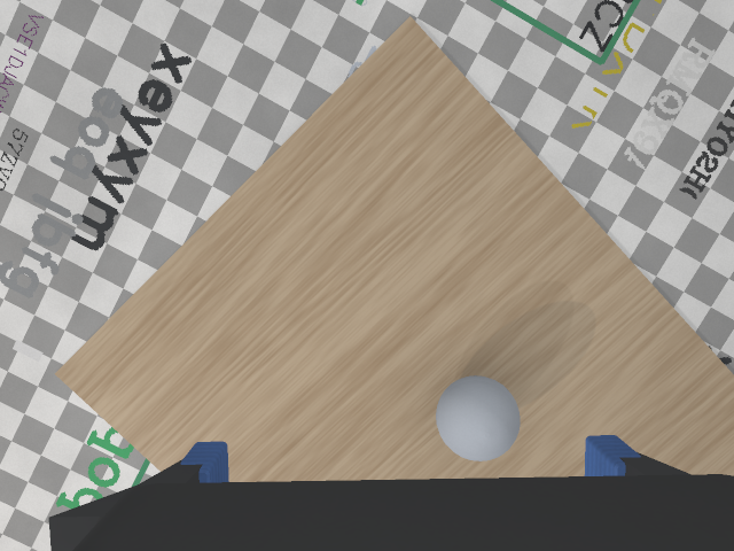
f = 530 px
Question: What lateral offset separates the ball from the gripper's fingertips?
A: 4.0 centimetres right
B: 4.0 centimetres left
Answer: A

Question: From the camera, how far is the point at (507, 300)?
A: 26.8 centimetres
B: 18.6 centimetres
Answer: A

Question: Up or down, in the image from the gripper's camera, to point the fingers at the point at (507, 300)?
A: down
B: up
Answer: B

